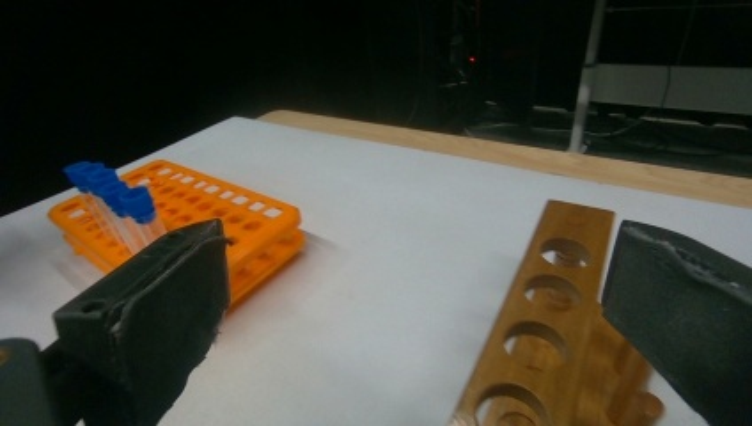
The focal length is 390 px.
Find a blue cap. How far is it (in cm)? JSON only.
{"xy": [137, 199], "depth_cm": 22.2}
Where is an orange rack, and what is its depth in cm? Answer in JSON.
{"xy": [194, 197], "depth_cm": 36.1}
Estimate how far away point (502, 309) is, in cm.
16.2
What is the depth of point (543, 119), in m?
2.026
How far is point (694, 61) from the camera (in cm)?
148.4
